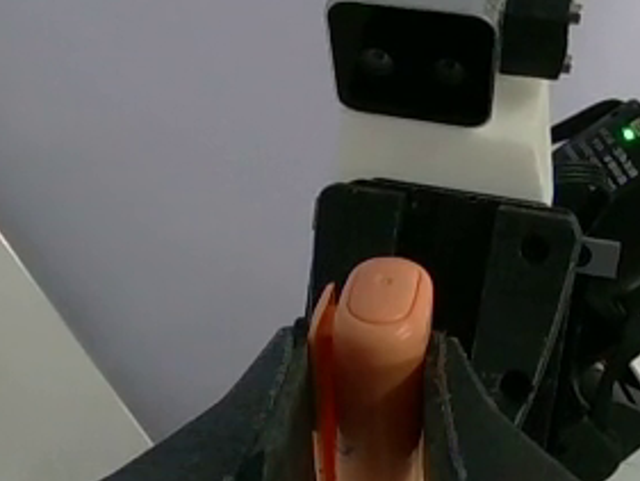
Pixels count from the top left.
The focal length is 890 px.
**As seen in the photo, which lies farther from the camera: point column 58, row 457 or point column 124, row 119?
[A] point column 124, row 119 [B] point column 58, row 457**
[A] point column 124, row 119

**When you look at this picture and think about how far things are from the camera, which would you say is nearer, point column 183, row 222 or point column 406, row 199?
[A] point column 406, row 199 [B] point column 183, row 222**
[A] point column 406, row 199

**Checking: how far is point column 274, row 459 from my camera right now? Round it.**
4 inches

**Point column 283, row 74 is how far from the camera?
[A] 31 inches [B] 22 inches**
[A] 31 inches

